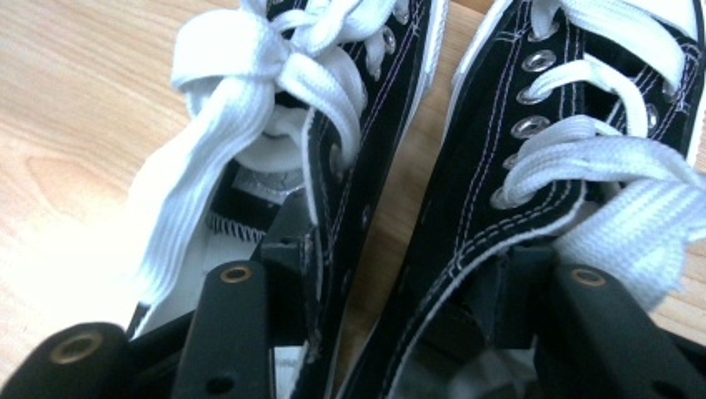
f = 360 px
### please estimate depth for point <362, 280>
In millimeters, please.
About 153 mm.

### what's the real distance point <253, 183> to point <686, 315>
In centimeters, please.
About 18 cm.

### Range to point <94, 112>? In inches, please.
About 7 in.

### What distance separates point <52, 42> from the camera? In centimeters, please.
About 19 cm.

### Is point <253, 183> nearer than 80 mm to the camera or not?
Nope.

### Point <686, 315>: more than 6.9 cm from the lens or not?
Yep.

